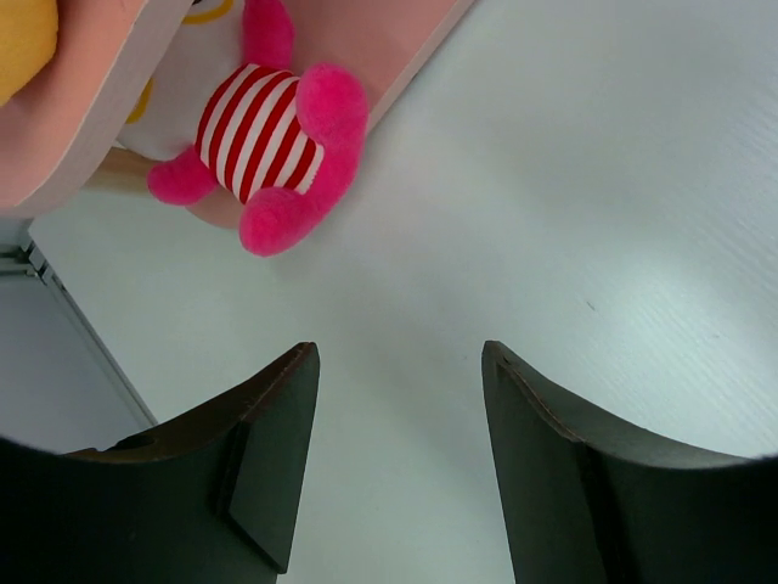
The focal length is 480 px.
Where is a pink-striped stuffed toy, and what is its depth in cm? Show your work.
Pixel: (280, 142)
Opposite edges: (212, 96), (354, 175)
Size in pixels = sqrt((354 - 212)^2 + (175 - 96)^2) = 162 px
Real size ≈ 9.1 cm
Depth = focal length * real size / size in pixels = 480 * 9.1 / 162 = 27.0 cm
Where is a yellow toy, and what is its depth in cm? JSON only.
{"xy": [26, 31], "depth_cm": 14.9}
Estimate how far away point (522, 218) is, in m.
0.297
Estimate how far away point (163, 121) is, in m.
0.277
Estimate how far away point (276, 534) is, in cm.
10.2
